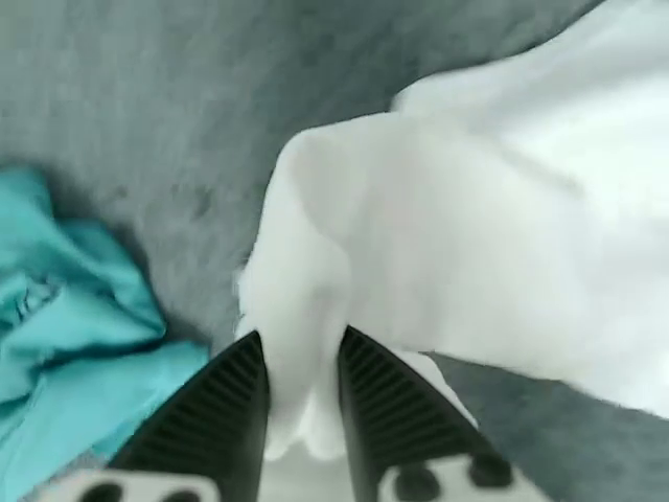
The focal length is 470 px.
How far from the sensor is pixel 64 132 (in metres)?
0.21

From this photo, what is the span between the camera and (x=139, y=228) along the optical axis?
0.23 metres

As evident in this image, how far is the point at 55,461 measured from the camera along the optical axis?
25.9cm

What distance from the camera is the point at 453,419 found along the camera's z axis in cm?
9.0

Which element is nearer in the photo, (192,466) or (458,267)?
(192,466)

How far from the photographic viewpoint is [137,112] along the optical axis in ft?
0.69

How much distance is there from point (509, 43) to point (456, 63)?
0.02 meters

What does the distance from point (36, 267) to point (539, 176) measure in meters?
0.23

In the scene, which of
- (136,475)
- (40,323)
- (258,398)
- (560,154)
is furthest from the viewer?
(40,323)

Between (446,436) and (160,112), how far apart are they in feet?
0.59

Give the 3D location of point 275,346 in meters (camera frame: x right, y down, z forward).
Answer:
(-0.013, 0.026, 0.126)

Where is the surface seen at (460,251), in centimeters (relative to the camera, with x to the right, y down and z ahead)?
(5.5, 0.2, 19.2)

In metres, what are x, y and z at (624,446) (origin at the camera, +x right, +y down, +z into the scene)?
(0.158, 0.105, 0.251)

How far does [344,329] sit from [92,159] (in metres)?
0.15

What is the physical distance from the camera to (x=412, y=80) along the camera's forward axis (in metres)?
0.20

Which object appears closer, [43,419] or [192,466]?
[192,466]

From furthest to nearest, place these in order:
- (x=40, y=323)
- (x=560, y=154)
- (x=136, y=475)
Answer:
(x=40, y=323), (x=560, y=154), (x=136, y=475)

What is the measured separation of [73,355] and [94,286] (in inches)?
1.63

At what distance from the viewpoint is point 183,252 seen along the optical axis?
0.770 ft

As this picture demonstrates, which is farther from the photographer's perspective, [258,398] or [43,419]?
[43,419]

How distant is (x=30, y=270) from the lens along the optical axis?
0.774 ft

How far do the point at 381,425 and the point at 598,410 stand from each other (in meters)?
0.20

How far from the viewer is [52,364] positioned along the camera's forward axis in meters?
0.25
